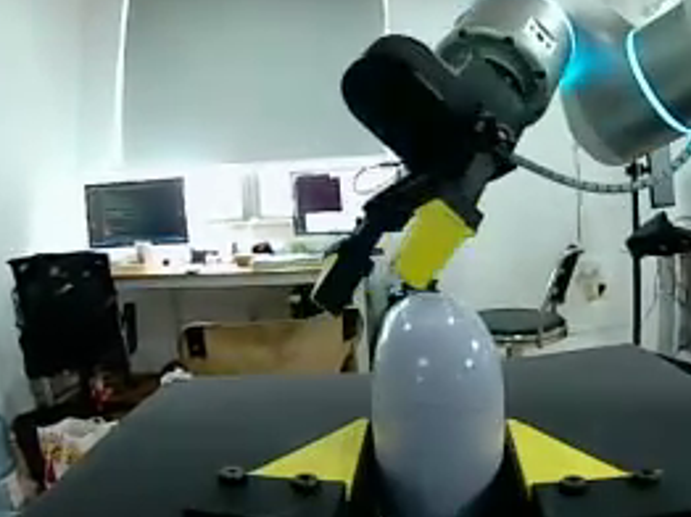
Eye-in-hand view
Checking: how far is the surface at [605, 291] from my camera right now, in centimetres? Depth: 293.6 centimetres.
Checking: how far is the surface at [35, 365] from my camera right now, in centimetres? Depth: 195.2 centimetres.
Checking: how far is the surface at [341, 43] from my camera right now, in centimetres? Depth: 291.1 centimetres.
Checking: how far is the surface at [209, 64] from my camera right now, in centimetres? Depth: 297.5 centimetres.
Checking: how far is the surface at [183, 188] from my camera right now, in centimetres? Depth: 276.7 centimetres.
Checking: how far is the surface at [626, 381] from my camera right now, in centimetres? Depth: 59.2 centimetres.
